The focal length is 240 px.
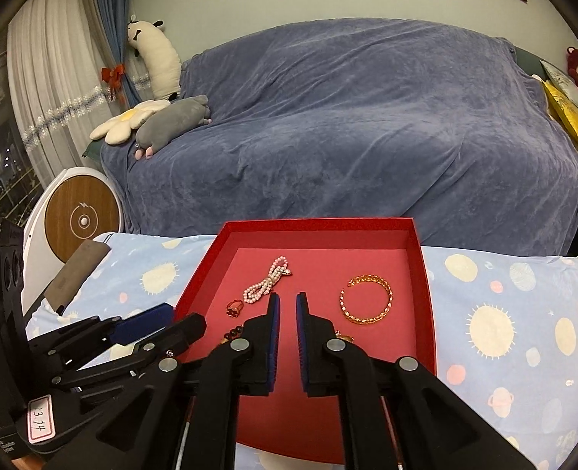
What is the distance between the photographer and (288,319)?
23.9 cm

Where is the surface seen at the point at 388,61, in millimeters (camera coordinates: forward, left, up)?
(744, -432, 749)

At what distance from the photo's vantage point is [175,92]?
131.7 centimetres

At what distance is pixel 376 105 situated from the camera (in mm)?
769

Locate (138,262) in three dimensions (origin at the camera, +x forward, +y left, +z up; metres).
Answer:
(0.360, 0.272, -0.049)

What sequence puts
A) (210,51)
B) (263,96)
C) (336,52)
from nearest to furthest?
(336,52) < (263,96) < (210,51)

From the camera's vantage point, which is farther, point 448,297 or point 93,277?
point 93,277

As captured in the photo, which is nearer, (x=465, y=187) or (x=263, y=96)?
(x=465, y=187)

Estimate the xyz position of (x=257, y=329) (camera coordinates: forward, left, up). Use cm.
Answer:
(9.0, 1.3, -3.9)

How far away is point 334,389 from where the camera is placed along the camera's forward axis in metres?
0.06

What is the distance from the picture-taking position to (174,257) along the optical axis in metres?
0.35

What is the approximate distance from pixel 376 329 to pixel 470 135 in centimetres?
70.1

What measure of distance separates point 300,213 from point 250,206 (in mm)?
185

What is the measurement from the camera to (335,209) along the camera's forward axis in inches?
27.80

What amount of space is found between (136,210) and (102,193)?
0.721 feet

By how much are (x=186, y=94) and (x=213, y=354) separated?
1615 millimetres

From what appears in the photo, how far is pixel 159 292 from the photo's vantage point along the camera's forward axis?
300 millimetres

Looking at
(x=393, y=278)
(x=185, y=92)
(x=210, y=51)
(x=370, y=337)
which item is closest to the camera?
(x=370, y=337)

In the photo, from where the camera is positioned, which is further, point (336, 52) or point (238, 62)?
point (238, 62)

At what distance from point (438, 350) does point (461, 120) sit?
808 millimetres

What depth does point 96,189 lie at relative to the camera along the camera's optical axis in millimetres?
857

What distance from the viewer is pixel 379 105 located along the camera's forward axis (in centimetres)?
76.7
